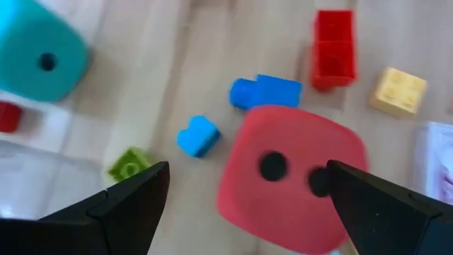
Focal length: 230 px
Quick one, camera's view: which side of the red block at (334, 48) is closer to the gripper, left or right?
left
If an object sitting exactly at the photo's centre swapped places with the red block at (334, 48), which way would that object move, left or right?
right
